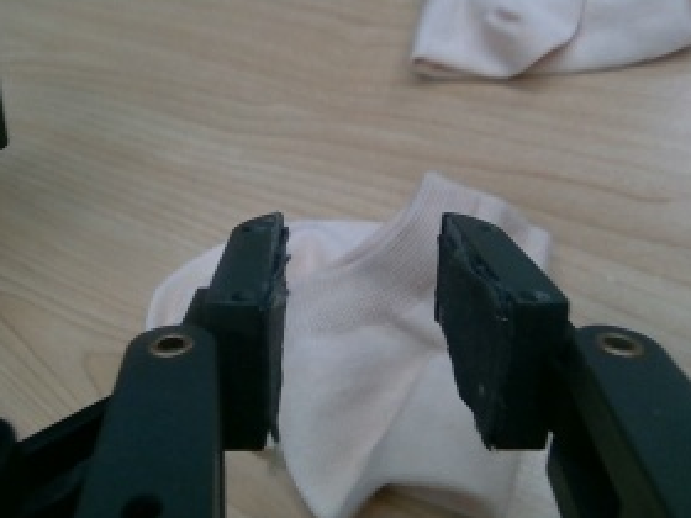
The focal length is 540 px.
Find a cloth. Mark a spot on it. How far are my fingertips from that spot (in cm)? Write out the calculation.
Where the fingertips would meet: pixel (362, 260), depth ≈ 11.2 cm
Cloth: pixel (376, 420), depth ≈ 14.0 cm
Ahead = object depth − fingertip depth = 14.0 − 11.2 = 2.8 cm
Right of the fingertips ≈ 0.6 cm
Down from the fingertips ≈ 4.4 cm
Distance = √(ahead² + right² + down²) = √(2.8² + 0.6² + 4.4²) = 5.2 cm
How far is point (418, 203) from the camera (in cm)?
15.1
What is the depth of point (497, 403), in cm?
7.5
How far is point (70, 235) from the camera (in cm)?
22.0
